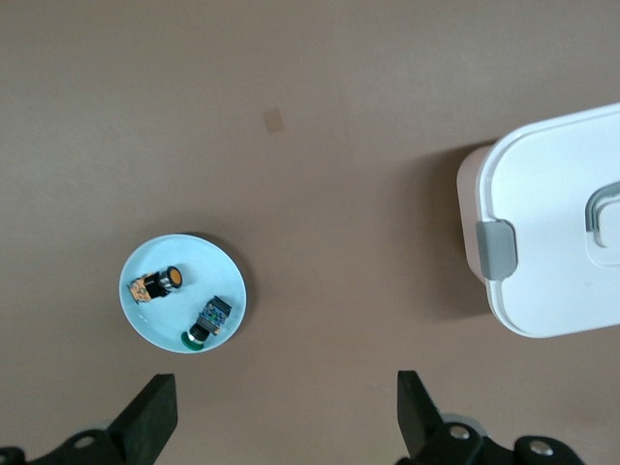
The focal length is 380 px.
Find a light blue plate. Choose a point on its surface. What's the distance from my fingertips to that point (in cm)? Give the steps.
Where the fingertips would meet: at (289, 378), depth ≈ 16.4 cm
Light blue plate: at (162, 319), depth ≈ 57.5 cm
Forward = object depth − fingertip depth = 57.5 − 16.4 = 41.1 cm
Right of the fingertips ≈ -22.1 cm
Down from the fingertips ≈ 6.5 cm
Straight-line distance = √(forward² + right² + down²) = √(41.1² + (-22.1)² + 6.5²) = 47.1 cm
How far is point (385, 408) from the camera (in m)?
0.61
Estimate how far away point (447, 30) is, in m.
0.49
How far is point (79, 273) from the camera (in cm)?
56.1
